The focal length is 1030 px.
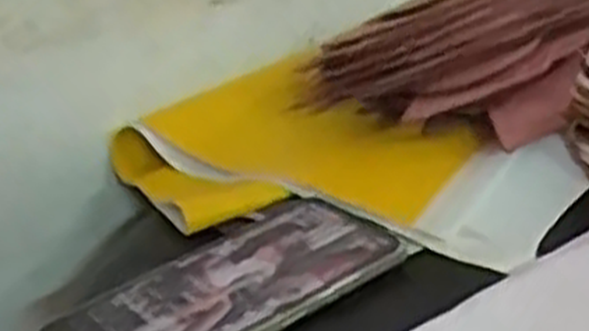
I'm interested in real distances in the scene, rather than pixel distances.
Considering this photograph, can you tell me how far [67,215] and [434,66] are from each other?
0.244m

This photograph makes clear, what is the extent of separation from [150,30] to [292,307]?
247 mm

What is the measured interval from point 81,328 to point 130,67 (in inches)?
8.81

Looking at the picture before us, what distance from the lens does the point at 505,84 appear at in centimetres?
61.3

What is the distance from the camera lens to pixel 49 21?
1.949 ft

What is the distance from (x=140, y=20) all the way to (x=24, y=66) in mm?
74

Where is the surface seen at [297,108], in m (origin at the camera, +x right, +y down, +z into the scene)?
(0.002, -0.036, 0.650)

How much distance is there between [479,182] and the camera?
1.823ft

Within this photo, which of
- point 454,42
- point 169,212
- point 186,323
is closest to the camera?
point 186,323

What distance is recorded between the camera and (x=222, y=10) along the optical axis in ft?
2.244

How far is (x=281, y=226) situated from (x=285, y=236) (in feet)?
0.036

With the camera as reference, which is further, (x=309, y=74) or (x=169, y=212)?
(x=309, y=74)

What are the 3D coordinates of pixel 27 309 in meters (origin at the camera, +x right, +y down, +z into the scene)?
(-0.156, 0.084, 0.628)

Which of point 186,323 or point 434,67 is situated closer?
point 186,323

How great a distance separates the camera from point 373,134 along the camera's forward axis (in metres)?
0.633

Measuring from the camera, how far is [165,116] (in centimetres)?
63.7

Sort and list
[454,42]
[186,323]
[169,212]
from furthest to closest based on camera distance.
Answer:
[454,42] → [169,212] → [186,323]

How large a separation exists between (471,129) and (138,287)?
0.225m

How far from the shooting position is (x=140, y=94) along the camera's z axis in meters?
0.666

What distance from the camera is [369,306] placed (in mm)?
483

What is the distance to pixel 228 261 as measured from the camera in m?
0.500

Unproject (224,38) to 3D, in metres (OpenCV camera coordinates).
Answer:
(-0.046, -0.085, 0.695)

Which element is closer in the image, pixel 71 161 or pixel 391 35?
pixel 391 35
